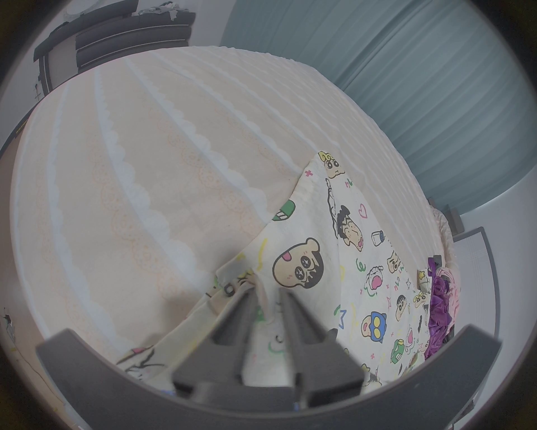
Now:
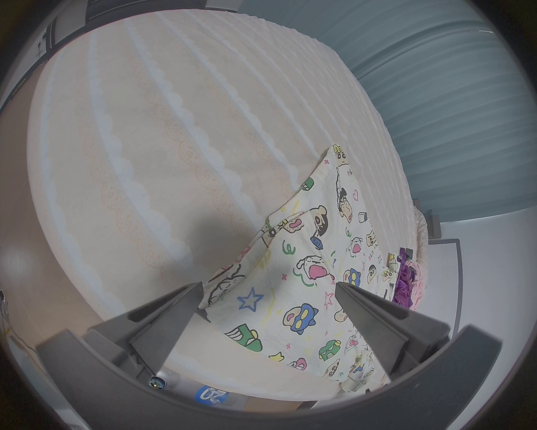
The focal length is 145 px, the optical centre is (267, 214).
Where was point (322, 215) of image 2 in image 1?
[313, 253]
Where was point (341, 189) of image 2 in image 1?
[341, 207]
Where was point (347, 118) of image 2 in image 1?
[335, 124]
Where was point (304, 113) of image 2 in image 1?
[275, 124]
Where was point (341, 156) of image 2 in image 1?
[333, 165]
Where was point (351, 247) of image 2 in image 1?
[368, 284]
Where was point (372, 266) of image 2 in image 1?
[401, 297]
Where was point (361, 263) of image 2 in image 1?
[386, 299]
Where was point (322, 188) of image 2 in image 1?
[309, 212]
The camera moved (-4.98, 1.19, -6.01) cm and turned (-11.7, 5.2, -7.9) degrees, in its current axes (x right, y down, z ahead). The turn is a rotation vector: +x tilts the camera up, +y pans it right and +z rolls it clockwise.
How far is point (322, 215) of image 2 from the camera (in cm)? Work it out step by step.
In image 1: (313, 253)
Lens distortion: small
With the camera's turn undone = (313, 253) rotated by (11.7, -5.2, 7.9) degrees = (294, 227)
Disparity in x = 294 - 322 = -28 px
Pixels from centre = 294 - 267 = 27 px
Depth = (focal length · move right - pixels from centre · move ahead) / disparity = (145 · (-4.98) - 27 · (-6.01)) / (-28) = (-722.1 - (-162.27)) / (-28) = -559.83 / (-28) = 20.0 cm
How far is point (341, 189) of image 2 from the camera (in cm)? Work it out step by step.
In image 1: (341, 207)
Lens distortion: too large to triangulate
Estimated depth ≈ 24.7 cm
